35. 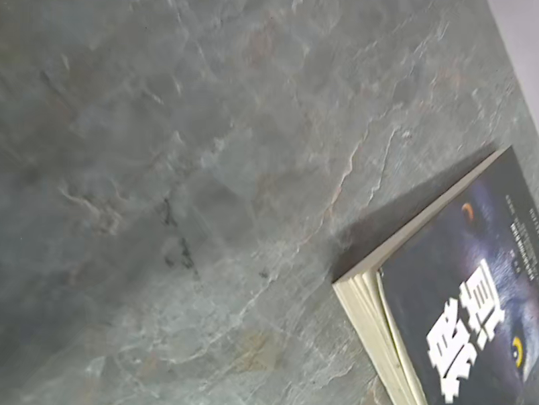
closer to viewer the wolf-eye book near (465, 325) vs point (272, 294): point (272, 294)
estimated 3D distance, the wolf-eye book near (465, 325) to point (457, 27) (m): 0.23
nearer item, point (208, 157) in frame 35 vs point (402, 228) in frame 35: point (208, 157) in frame 35
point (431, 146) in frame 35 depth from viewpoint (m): 0.31
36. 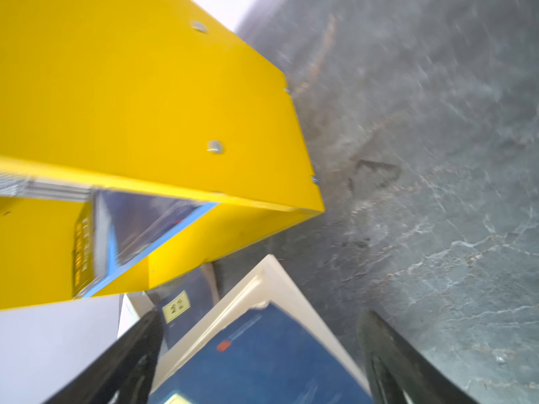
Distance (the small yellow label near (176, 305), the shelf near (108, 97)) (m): 0.41
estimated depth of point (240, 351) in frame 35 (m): 0.21
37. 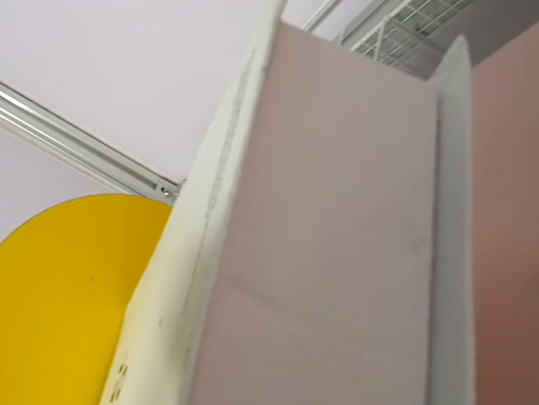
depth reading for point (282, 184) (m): 0.08
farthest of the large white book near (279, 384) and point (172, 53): point (172, 53)
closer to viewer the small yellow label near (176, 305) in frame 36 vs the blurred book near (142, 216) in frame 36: blurred book
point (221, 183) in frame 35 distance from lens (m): 0.23
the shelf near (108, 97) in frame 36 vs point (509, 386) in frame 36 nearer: shelf near (108, 97) in frame 36
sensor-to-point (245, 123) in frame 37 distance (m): 0.09
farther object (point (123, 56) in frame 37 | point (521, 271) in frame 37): point (123, 56) in frame 37
